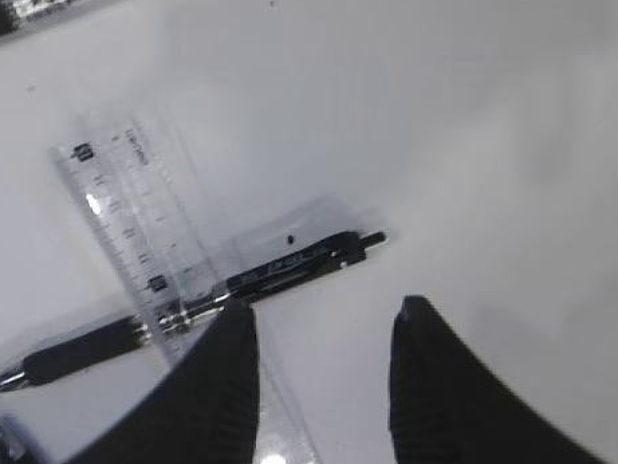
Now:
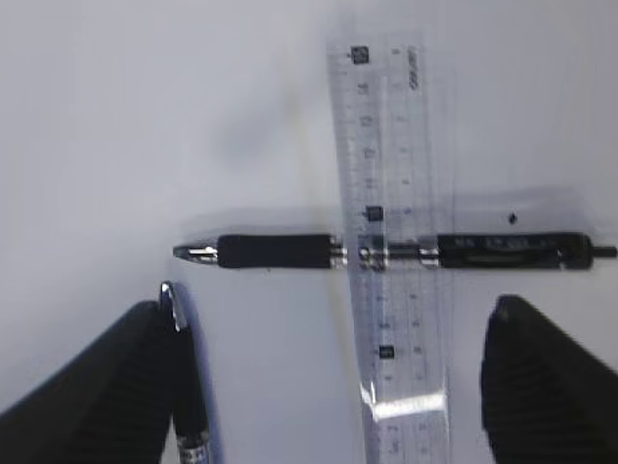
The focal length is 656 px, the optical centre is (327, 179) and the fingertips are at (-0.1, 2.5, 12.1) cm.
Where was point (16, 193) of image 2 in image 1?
out of view
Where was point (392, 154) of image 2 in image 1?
[151, 226]
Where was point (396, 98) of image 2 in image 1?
[133, 178]
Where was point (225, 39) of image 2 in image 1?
out of view
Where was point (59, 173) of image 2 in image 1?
out of view
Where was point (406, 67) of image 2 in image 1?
[131, 148]
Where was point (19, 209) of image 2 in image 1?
out of view
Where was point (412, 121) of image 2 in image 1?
[156, 192]
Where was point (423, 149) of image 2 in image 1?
[178, 212]
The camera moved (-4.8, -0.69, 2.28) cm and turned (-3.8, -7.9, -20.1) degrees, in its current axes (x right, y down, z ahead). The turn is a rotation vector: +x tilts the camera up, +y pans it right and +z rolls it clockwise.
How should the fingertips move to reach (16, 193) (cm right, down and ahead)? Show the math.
Same point in image 1: out of view, so can't triangulate
Depth: about 23.0 cm
Right of the camera = (x - centre x) * depth / focal length = (16 - 327) * 23.0 / 656 = -10.9 cm
Down from the camera = (y - centre y) * depth / focal length = (193 - 179) * 23.0 / 656 = 0.5 cm
Offset = (right, down, depth) - fingertips = (-10.9, 0.5, 23.0) - (-0.1, 2.5, 12.1) = (-10.8, -2.0, 10.9) cm
Between the fingers? no
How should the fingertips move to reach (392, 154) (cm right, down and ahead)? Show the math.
Same point in image 1: (151, 226)
Lens distortion: small
With the camera's turn undone = (151, 226) rotated by (3.8, 7.9, 20.1) degrees = (246, 136)
Disparity in x = 246 - 392 = -146 px
Pixels from centre = 246 - 327 = -81 px
Depth = (focal length * move right - pixels from centre * move ahead) / disparity = (656 * (-4.8) - (-81) * 2.28) / (-146) = (-3148.8 - (-184.68)) / (-146) = -2964.12 / (-146) = 20.3 cm
Right of the camera = (x - centre x) * depth / focal length = (392 - 327) * 20.3 / 656 = 2.0 cm
Down from the camera = (y - centre y) * depth / focal length = (154 - 179) * 20.3 / 656 = -0.8 cm
Offset = (right, down, depth) - fingertips = (2.0, -0.8, 20.3) - (-0.1, 2.5, 12.1) = (2.1, -3.3, 8.2) cm
Between the fingers? no
